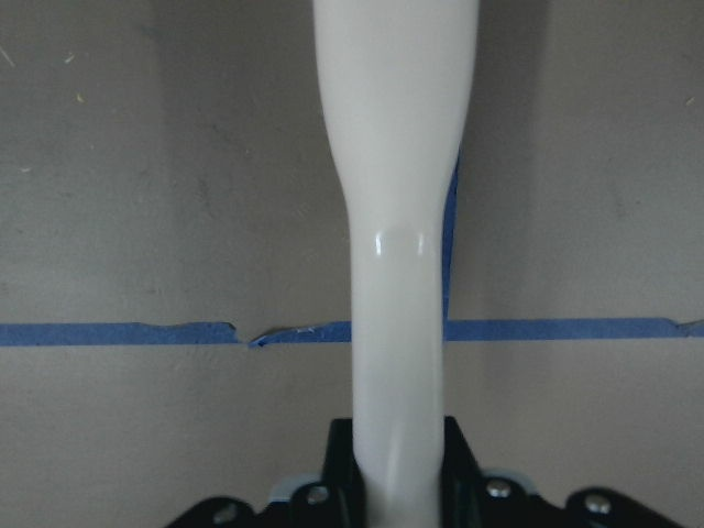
Q: Depth of the surface at x=337, y=209 from the viewer?
A: Around 0.197 m
Q: If I'm looking through this camera, how far away is the surface at x=62, y=144?
A: Around 0.183 m
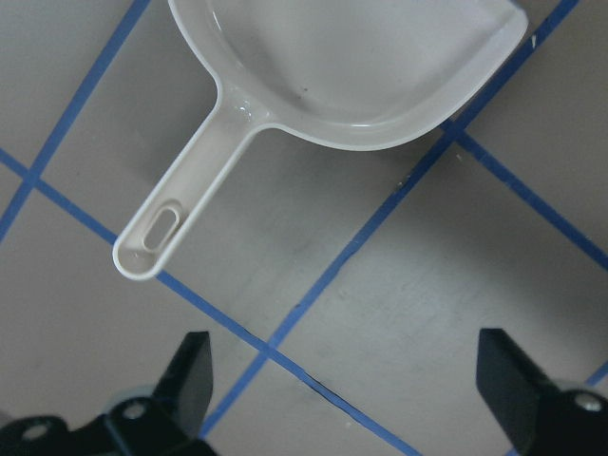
Q: Depth of the surface at x=537, y=20 from the viewer?
A: Around 0.312 m
Q: If I'm looking through this camera, how far away is the surface at x=226, y=328?
A: Around 0.383 m
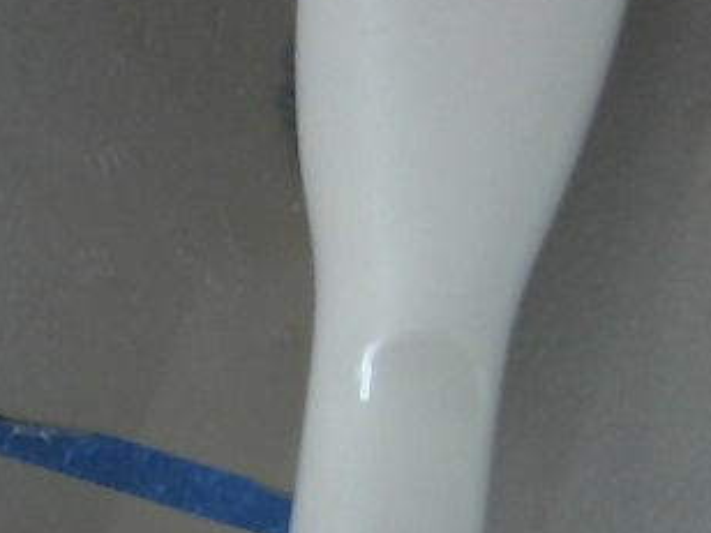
Q: Depth of the surface at x=418, y=250 from the viewer?
A: Around 0.127 m
Q: If I'm looking through this camera, how far away is the surface at x=700, y=527?
A: Around 0.199 m
